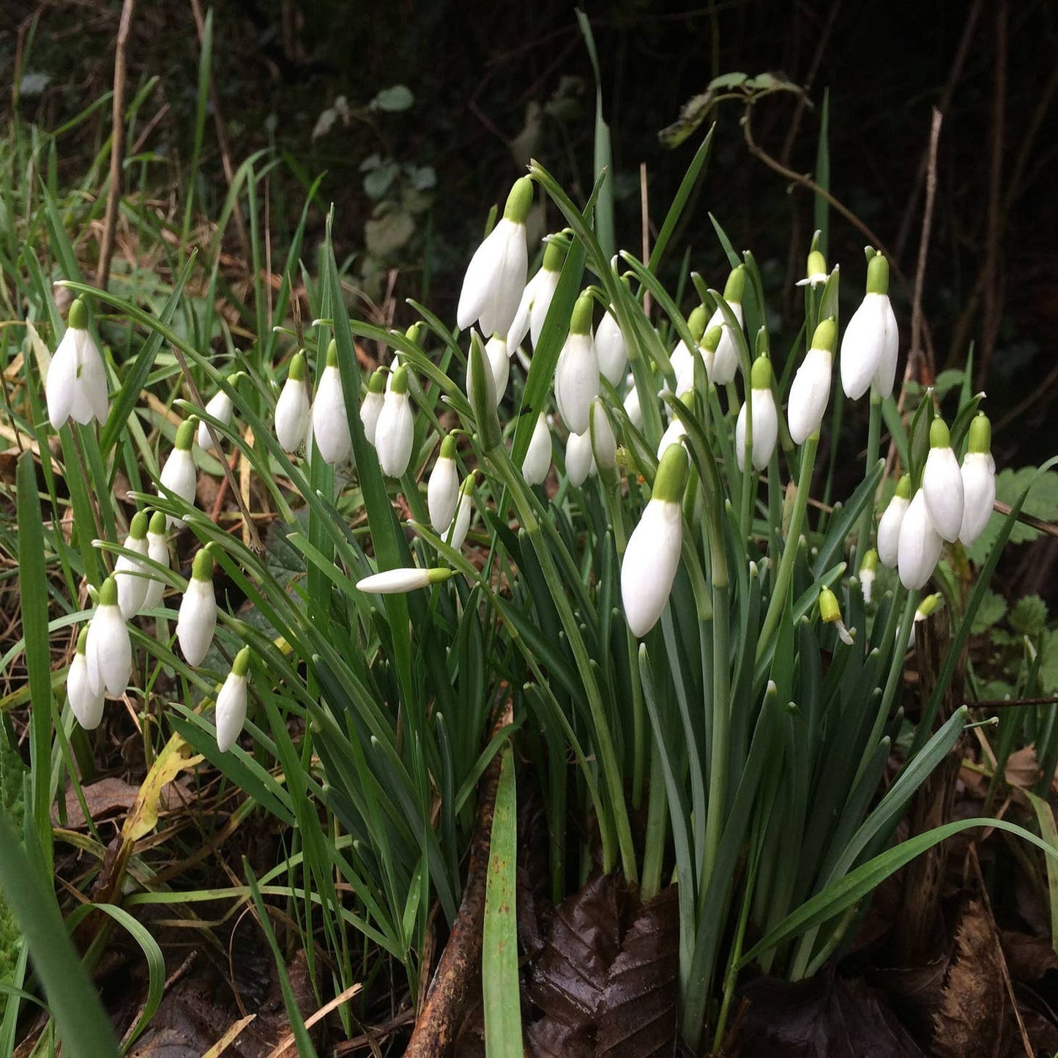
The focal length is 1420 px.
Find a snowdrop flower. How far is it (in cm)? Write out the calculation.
Location: (655, 546)
Edge pixels: (634, 635), (678, 444)
Size in pixels = √((678 - 634)² + (635 - 444)²) = 196 px
Real size ≈ 3.0 cm
Distance = focal length · real size / size in pixels = 1420 · 3.0 / 196 = 21.7 cm
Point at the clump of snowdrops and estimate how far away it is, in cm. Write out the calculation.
Location: (573, 580)
Edge pixels: (53, 421), (948, 668)
Size in pixels = √((948 - 53)² + (668 - 421)²) = 928 px
Real size ≈ 17.4 cm
Distance = focal length · real size / size in pixels = 1420 · 17.4 / 928 = 26.6 cm
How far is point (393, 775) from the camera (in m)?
0.262
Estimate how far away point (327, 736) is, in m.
0.265
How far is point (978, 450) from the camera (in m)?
0.242
